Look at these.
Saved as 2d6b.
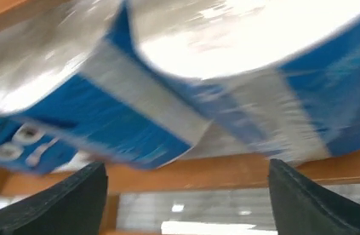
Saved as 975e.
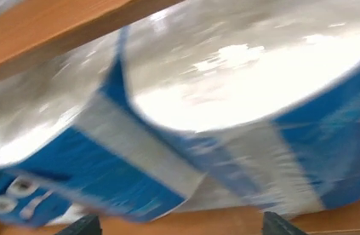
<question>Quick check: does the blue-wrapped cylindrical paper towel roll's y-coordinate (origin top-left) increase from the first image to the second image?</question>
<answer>yes</answer>
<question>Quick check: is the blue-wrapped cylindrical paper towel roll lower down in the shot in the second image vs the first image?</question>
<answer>yes</answer>
